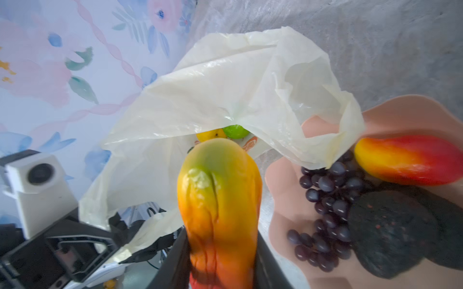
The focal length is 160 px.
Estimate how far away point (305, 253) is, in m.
0.220
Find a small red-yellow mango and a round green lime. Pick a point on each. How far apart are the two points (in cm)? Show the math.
Small red-yellow mango: pixel (410, 160), depth ≈ 16.4 cm
Round green lime: pixel (235, 131), depth ≈ 34.0 cm
Gap across the image ≈ 16.6 cm
Depth gap = 34.0 - 16.4 = 17.6 cm
Straight-line distance = √(gap across the image² + depth gap²) = √(16.6² + 17.6²) = 24.2 cm
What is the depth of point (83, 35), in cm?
46.7
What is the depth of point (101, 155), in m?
0.584
